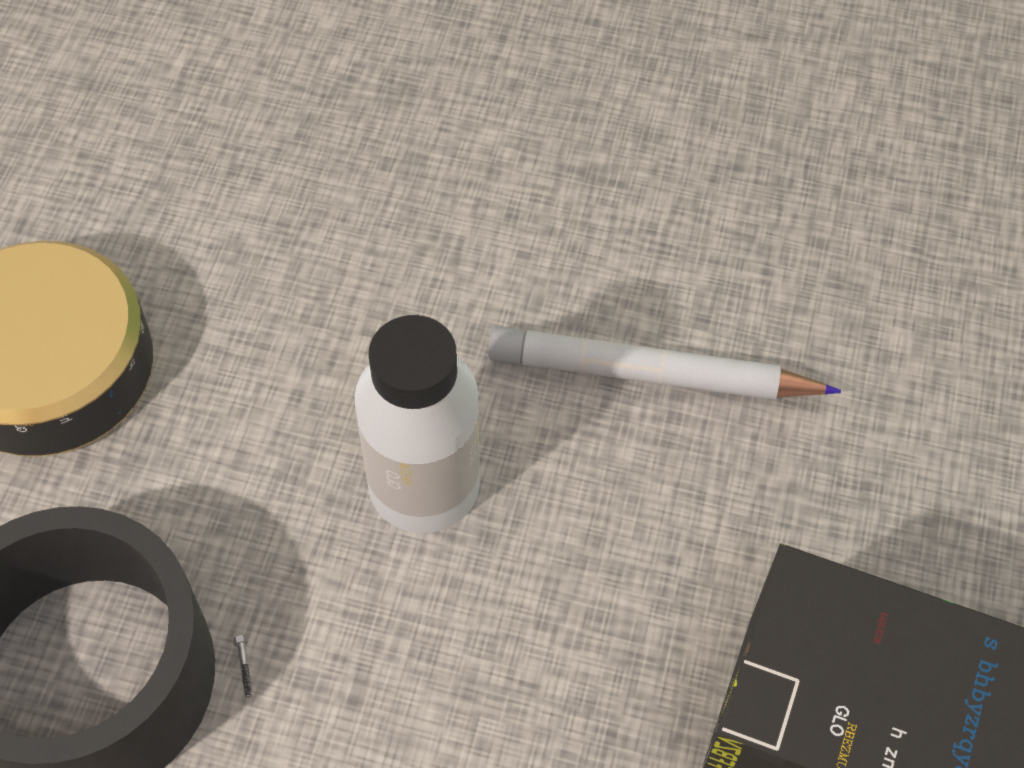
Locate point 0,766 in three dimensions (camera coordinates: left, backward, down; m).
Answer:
(0.171, -0.522, 0.128)

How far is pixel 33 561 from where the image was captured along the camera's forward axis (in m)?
0.566

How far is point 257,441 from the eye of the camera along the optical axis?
62.3cm

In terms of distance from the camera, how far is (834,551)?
602mm

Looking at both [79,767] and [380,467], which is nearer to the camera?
[79,767]

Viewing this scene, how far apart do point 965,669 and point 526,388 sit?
0.214m

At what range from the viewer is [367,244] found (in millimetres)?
672

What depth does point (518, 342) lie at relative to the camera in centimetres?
63.1

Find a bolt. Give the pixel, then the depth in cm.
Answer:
(246, 680), 57.0 cm

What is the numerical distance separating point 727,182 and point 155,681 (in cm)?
33.2

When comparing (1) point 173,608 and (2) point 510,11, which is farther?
(2) point 510,11

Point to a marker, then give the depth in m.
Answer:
(650,364), 0.628 m

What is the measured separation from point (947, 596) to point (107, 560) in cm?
31.6

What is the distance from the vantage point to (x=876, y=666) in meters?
0.503

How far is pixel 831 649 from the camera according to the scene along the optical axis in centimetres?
50.5

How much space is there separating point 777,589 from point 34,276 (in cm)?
31.7

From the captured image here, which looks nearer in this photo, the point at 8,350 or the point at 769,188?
the point at 8,350

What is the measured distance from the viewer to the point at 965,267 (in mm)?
669

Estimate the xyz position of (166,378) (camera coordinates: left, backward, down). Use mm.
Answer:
(142, -638, -2)
